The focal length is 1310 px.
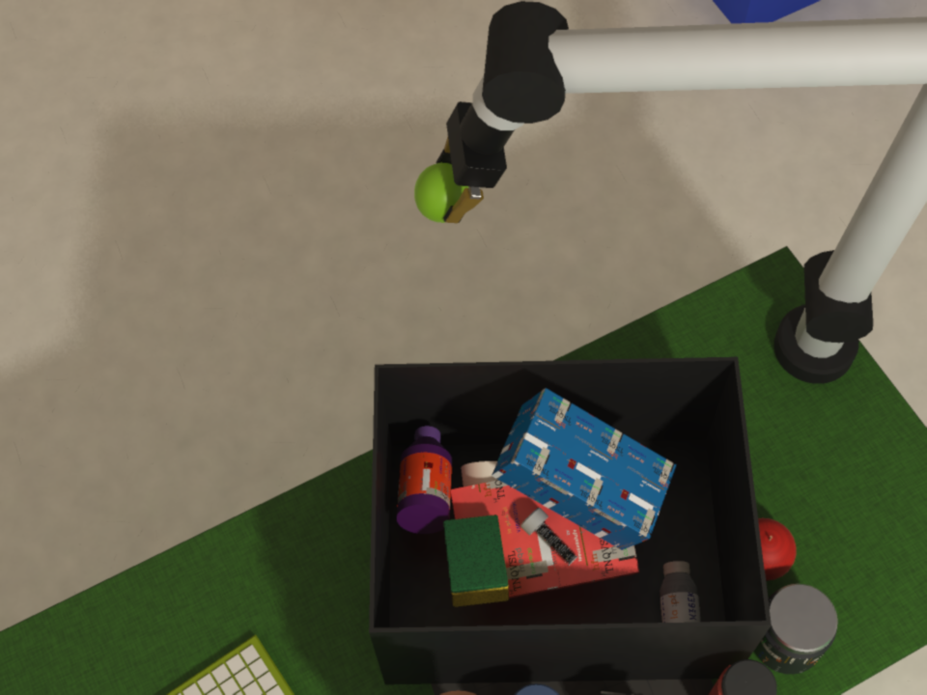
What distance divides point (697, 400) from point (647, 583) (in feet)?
0.739

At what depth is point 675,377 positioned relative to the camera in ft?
4.842

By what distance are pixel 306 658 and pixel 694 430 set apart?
53.9cm

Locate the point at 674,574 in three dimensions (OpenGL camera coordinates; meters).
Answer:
(0.244, -0.263, -1.514)

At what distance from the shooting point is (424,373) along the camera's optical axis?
145.7cm

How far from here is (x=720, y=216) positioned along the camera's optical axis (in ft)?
8.419

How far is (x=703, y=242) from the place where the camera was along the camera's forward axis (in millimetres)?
2539

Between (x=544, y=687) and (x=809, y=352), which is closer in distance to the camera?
(x=544, y=687)

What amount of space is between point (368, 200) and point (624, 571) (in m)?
1.335

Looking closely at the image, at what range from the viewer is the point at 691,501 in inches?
62.76

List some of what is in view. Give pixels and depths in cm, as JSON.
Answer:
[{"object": "bolt", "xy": [547, 535], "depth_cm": 144.2}, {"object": "bottle", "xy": [679, 595], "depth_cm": 149.6}]

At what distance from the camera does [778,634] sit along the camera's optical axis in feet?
4.673

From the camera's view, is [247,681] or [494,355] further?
[494,355]

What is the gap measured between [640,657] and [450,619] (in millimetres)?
240

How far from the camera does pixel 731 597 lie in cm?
148.5

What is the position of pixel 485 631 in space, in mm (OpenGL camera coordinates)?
(22, -284, -1309)

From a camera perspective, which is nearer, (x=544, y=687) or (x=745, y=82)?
(x=745, y=82)

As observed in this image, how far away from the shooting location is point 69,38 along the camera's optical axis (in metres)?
2.809
